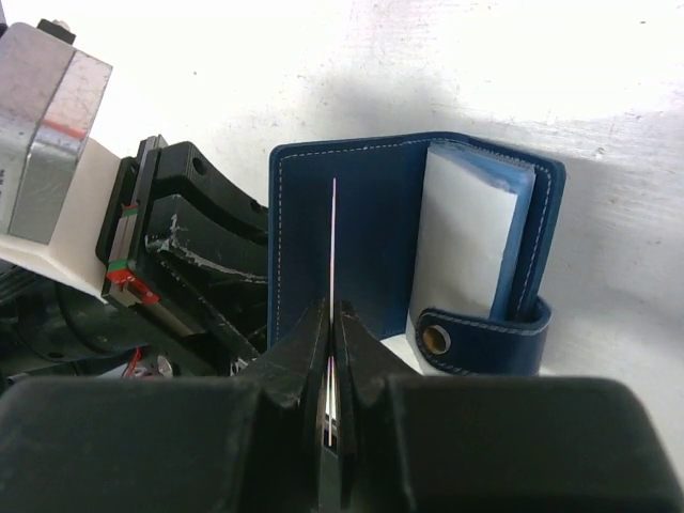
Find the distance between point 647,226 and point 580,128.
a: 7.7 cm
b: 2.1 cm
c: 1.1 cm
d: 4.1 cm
d
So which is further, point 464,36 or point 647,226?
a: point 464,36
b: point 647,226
a
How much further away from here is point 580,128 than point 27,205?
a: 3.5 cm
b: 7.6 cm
a
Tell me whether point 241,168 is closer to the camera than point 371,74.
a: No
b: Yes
a
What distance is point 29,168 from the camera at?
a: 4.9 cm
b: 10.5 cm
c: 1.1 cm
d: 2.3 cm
b
